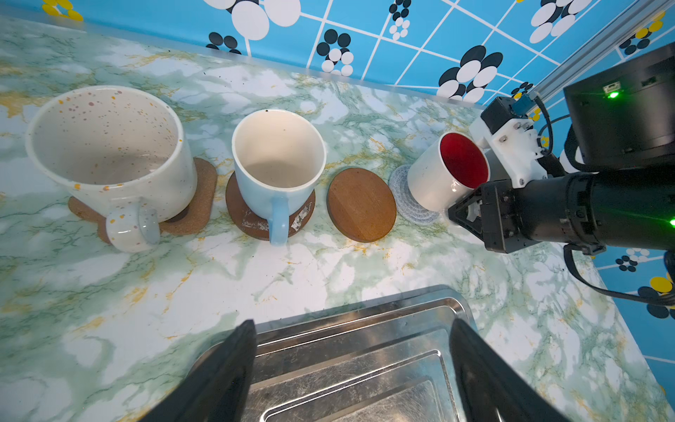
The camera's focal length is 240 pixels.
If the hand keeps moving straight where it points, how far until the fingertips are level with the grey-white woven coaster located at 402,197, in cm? roughly 28.2 cm
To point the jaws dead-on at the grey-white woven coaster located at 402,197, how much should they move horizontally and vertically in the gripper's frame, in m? 0.086 m to the right / 0.088 m down
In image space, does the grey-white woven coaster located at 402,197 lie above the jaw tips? yes
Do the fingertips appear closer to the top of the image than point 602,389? yes
